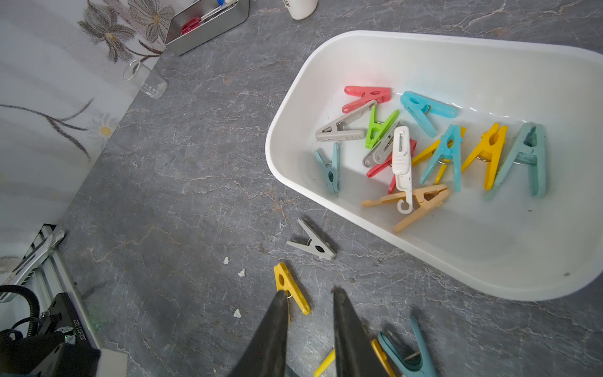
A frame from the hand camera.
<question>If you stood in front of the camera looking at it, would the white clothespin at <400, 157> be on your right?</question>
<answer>no</answer>
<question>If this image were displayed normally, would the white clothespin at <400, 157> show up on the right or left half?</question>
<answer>right</answer>
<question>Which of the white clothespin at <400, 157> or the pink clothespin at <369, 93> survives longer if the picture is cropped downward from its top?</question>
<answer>the white clothespin</answer>
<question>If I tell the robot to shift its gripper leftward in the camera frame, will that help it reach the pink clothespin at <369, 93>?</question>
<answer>no</answer>
